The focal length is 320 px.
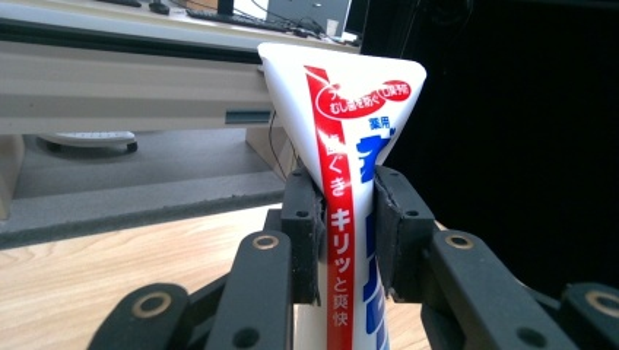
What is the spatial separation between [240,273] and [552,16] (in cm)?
127.7

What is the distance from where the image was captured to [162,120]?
4.176 ft

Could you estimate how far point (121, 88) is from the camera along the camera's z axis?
3.711 feet

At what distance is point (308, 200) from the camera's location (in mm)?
85

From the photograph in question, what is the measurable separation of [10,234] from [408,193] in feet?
4.71

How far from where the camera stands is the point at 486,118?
1.15 meters

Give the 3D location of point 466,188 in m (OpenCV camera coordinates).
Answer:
(0.619, 0.054, 1.248)

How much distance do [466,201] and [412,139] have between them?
37.6 centimetres

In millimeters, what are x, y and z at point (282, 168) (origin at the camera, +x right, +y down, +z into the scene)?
(-148, -37, 1720)

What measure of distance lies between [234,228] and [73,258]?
16.3cm

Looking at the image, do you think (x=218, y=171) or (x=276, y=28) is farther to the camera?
(x=218, y=171)

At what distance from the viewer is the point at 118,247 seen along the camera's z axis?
330 mm

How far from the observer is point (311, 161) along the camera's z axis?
0.303ft

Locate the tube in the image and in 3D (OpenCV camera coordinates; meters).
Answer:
(343, 137), at (0.010, -0.011, 0.092)

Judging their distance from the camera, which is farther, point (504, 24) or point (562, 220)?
point (504, 24)

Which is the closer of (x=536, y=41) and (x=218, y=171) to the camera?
(x=536, y=41)

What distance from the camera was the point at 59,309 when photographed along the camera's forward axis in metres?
0.26

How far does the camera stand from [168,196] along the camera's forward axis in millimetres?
1425
